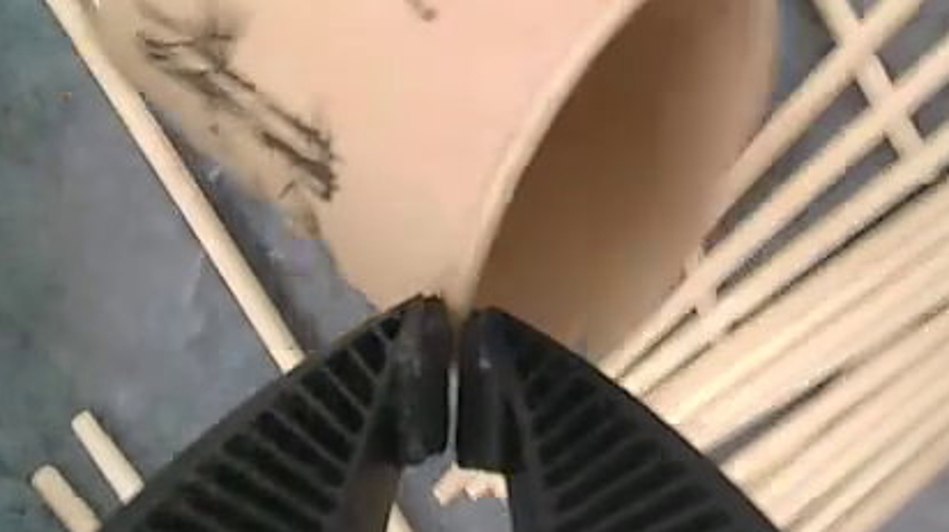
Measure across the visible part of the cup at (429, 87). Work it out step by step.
True size ~ 11.6 cm
Edges: (98, 4), (732, 164)
Size in pixels = sqrt((732 - 98)**2 + (164 - 4)**2) = 654 px
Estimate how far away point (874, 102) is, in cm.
21.8
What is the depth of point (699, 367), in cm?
22.6
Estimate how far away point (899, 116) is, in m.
0.22
